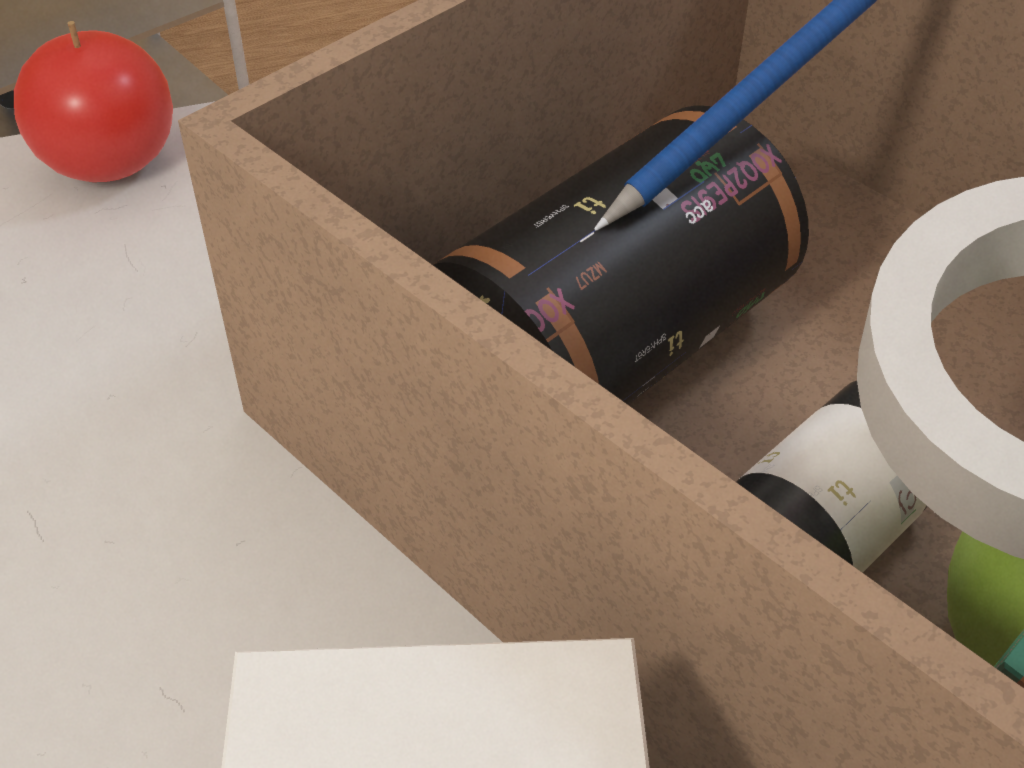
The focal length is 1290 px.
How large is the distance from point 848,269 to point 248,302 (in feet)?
0.75

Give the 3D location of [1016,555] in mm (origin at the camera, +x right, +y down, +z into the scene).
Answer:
(119, 41, 306)

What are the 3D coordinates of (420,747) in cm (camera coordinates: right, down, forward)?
(-1.9, 7.5, 26.7)

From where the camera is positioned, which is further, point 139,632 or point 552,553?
point 139,632

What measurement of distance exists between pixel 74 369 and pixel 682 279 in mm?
215

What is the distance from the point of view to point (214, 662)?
0.38m

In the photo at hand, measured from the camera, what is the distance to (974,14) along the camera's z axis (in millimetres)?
444

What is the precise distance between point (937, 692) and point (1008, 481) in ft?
0.23

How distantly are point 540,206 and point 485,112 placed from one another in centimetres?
4.7

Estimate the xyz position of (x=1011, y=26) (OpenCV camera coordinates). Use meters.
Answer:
(0.168, -0.121, 0.436)

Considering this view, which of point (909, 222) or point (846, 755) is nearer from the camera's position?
point (846, 755)

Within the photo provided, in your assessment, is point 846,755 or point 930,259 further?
point 930,259

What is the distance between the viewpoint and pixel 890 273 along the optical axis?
32.8cm

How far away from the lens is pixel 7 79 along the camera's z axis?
5.333 ft

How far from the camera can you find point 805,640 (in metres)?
0.26

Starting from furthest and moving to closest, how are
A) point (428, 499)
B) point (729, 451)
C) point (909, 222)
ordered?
point (909, 222)
point (729, 451)
point (428, 499)

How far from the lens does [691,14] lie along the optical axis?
0.49 m

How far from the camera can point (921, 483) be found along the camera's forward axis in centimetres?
31.3

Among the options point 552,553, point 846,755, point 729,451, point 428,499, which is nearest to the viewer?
point 846,755

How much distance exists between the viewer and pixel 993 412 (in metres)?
0.44

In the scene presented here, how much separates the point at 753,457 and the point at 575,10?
0.16 m

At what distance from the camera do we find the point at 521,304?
0.37 meters

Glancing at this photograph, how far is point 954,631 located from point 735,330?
5.91 inches
